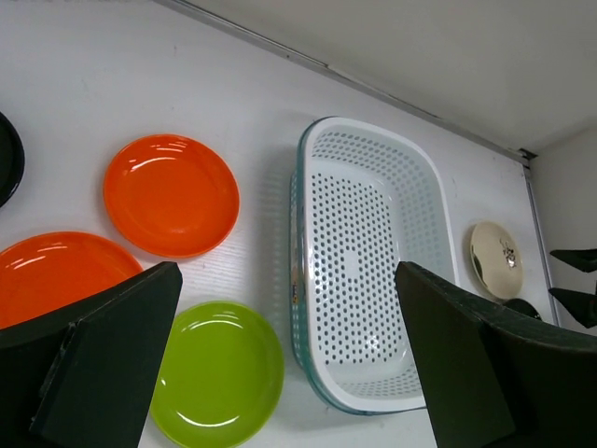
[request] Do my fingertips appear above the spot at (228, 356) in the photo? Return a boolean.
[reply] True.
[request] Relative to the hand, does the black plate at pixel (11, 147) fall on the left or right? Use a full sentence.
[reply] The black plate at pixel (11, 147) lies to the gripper's left.
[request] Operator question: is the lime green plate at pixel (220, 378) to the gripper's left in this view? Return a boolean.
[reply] True
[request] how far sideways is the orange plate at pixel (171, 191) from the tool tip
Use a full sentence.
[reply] The side-to-side move that centers the gripper on the orange plate at pixel (171, 191) is 14.5 cm left.
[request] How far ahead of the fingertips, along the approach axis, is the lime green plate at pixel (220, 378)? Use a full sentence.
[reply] Ignoring sideways offset, the lime green plate at pixel (220, 378) is ahead of the fingertips along the gripper's pointing direction by 4.1 cm.
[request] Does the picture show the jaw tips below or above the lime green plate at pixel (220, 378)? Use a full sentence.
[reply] The jaw tips appear above the lime green plate at pixel (220, 378) in the picture.
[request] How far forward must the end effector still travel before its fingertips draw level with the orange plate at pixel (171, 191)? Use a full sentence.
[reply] Along where the gripper points, the separation between its tips and the orange plate at pixel (171, 191) is 22.1 cm.
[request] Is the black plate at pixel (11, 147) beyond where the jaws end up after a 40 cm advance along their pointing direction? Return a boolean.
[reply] False
